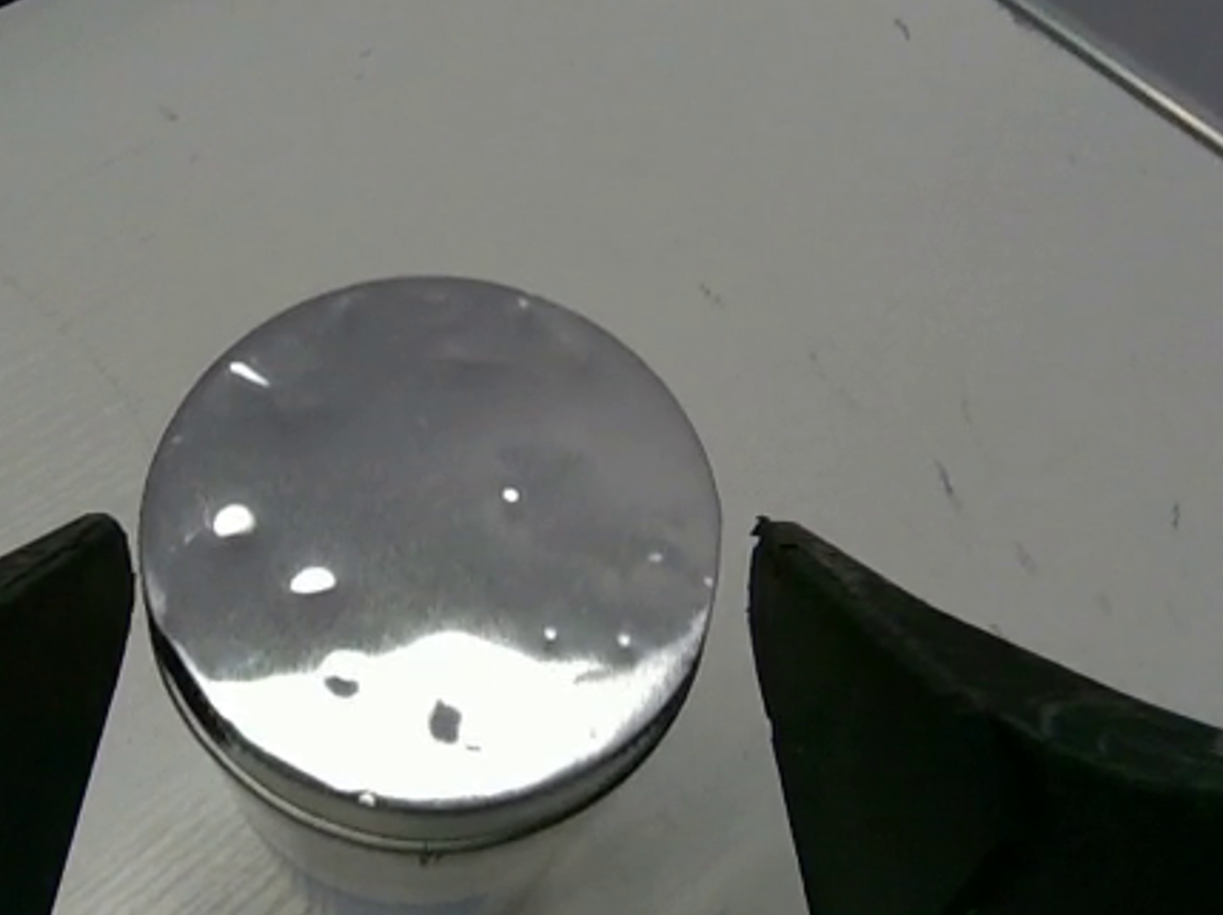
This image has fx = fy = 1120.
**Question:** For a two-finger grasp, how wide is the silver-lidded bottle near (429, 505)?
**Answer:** It measures about 0.057 metres.

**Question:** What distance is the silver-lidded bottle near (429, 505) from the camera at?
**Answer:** Estimated at 0.108 metres.

